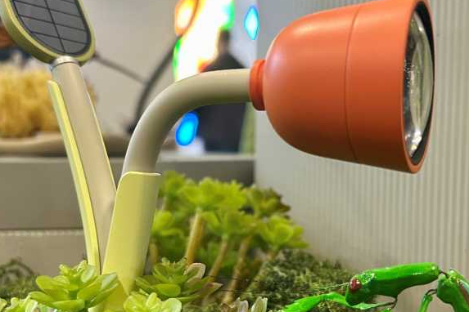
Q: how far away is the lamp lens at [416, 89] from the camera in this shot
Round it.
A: 14 in
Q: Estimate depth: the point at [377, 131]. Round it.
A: 13 in
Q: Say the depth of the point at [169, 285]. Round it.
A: 15 in
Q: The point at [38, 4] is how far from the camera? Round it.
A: 18 in
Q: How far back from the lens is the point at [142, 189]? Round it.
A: 16 in
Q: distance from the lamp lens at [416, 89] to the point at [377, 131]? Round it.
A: 2 in
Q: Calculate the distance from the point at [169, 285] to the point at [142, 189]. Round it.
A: 2 in
